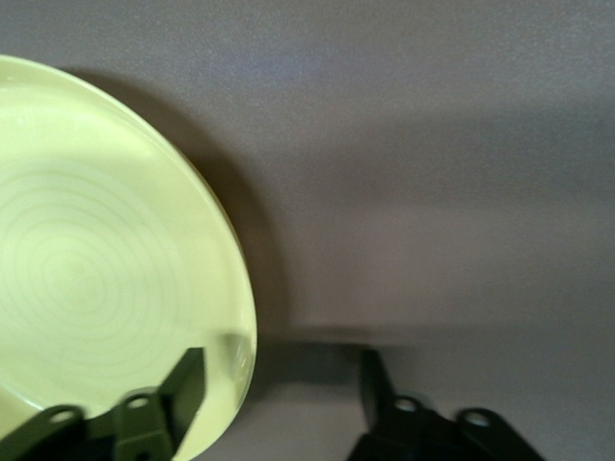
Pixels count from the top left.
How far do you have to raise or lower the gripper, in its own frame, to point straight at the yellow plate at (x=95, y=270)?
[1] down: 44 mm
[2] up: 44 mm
[2] up: 44 mm
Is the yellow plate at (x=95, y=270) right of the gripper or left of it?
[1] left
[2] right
[1] left
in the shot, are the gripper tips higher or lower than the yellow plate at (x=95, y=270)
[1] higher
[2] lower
[2] lower
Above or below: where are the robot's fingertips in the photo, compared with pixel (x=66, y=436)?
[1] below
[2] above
[2] above
